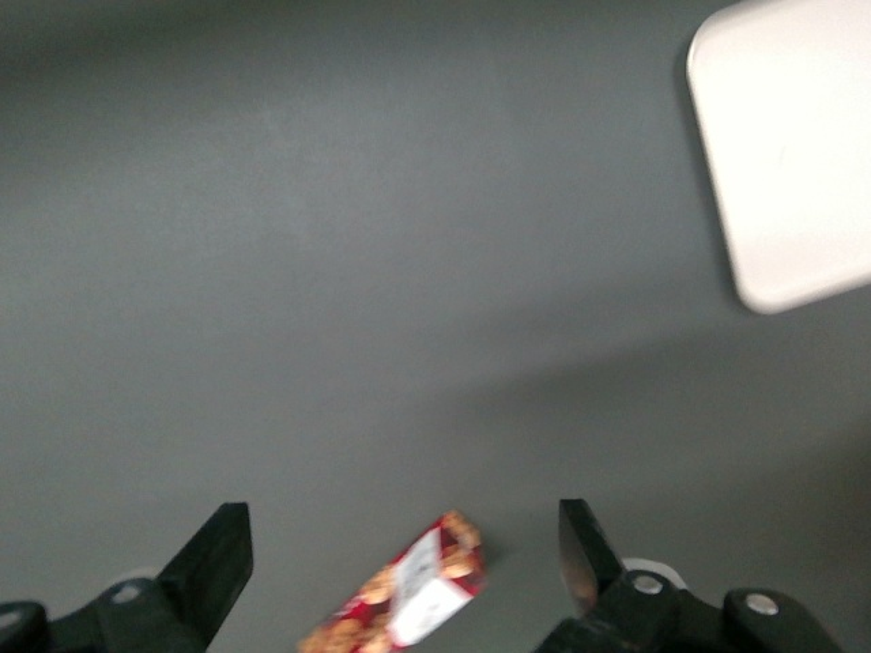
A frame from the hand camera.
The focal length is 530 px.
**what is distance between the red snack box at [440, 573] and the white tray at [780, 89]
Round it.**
53 cm.

